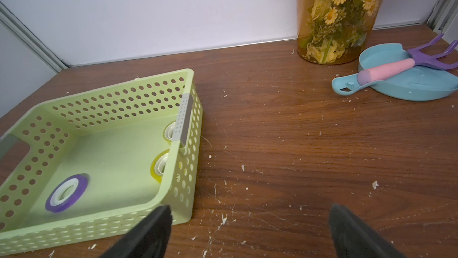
### The blue dustpan — left of the gripper or not?
no

### How far to go forward till I'm level with the blue dustpan in cm?
22.3 centimeters

